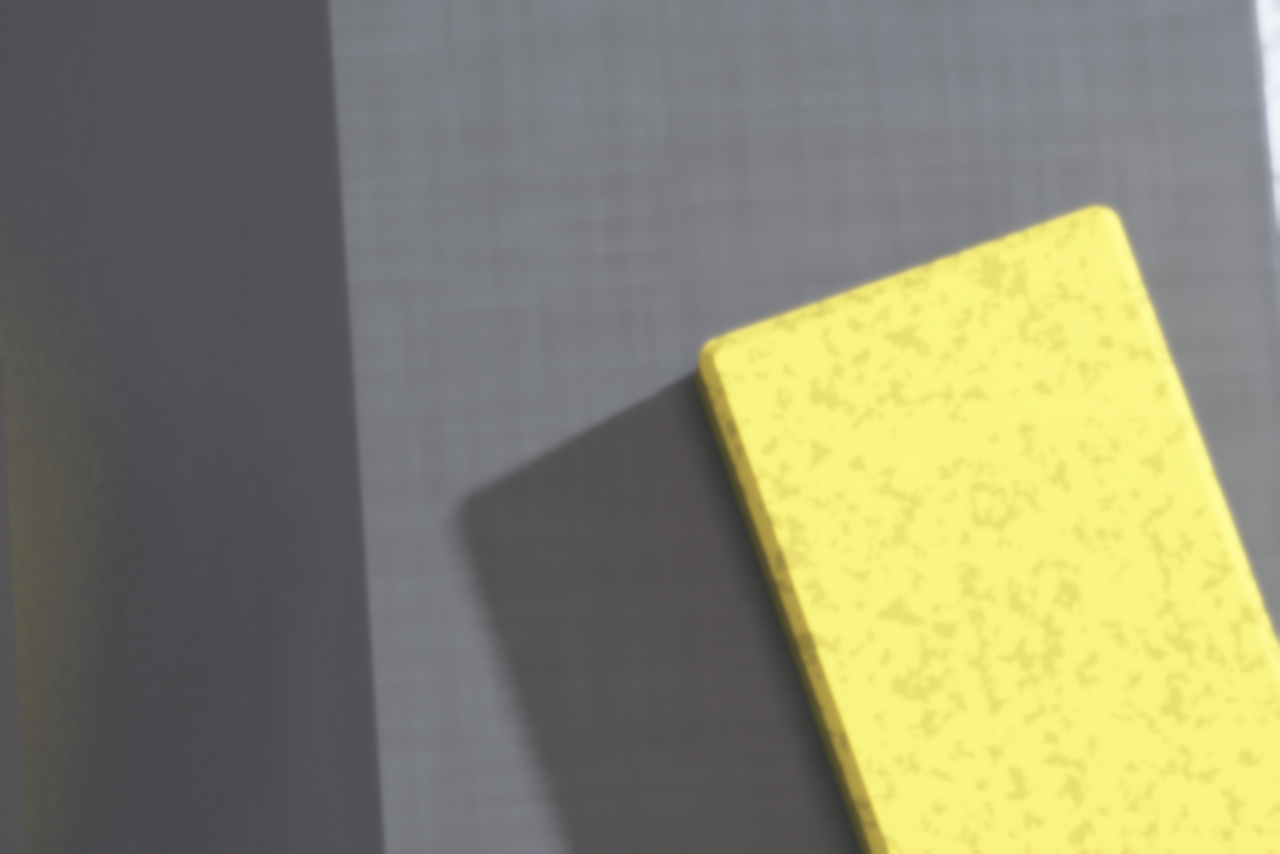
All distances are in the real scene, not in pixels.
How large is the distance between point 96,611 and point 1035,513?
0.151 meters

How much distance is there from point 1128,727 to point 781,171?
3.68 inches

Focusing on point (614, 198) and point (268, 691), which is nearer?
point (268, 691)

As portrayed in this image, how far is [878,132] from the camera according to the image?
11.99 inches

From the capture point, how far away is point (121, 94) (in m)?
0.169

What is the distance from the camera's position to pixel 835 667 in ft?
0.880

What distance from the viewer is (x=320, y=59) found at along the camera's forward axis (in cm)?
29.2

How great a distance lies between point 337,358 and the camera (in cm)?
28.5

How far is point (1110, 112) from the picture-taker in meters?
0.305

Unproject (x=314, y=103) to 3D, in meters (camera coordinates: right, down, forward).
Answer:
(-0.044, -0.043, 0.282)

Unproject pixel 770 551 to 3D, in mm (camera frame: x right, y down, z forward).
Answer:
(17, 16, 271)

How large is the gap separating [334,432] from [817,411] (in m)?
0.064

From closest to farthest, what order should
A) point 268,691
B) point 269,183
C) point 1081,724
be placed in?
point 268,691 < point 269,183 < point 1081,724

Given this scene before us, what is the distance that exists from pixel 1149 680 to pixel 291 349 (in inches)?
4.56

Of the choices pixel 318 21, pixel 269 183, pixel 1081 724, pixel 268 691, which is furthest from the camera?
pixel 318 21

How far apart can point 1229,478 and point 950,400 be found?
54mm

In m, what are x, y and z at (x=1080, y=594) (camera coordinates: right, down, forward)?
(0.056, 0.021, 0.269)

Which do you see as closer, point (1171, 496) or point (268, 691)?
point (268, 691)

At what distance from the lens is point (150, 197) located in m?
0.177

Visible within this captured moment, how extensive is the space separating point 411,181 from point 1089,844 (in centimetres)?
13.2

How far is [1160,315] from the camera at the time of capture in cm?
30.2

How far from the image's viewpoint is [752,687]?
0.298 metres
